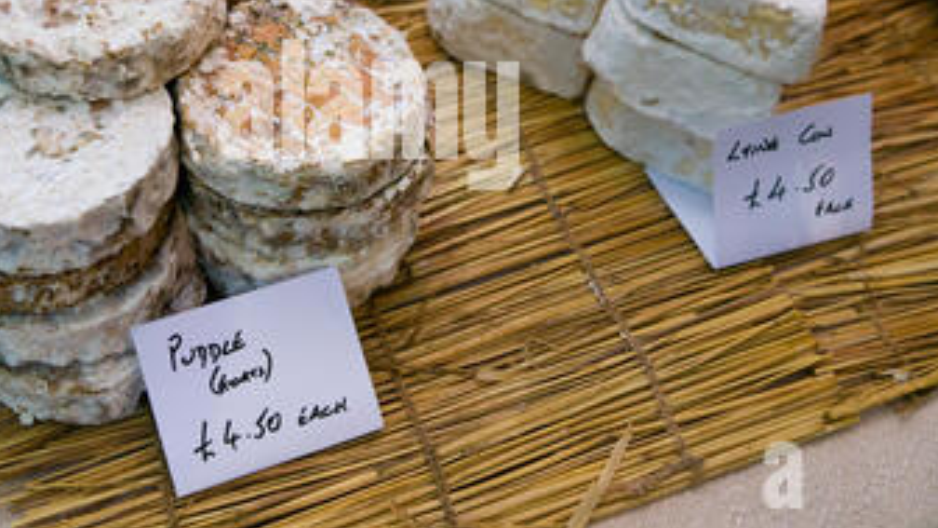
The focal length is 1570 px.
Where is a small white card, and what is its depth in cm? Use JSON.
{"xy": [255, 381], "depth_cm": 50.7}
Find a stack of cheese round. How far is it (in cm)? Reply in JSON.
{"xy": [46, 236], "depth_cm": 45.1}
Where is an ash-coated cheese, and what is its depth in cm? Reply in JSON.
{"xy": [32, 171], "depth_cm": 45.9}
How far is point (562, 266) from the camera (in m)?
0.580
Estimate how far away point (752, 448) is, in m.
0.528
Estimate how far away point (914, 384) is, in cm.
54.3
